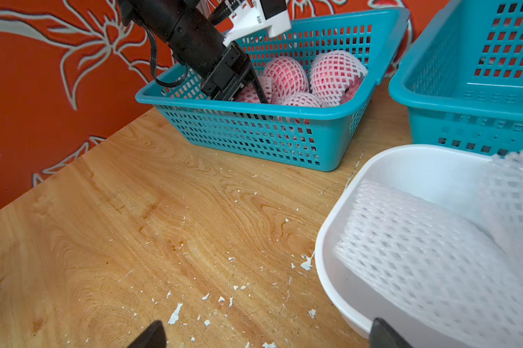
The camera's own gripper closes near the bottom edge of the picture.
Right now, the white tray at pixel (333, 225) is 10.7 cm from the gripper tips.
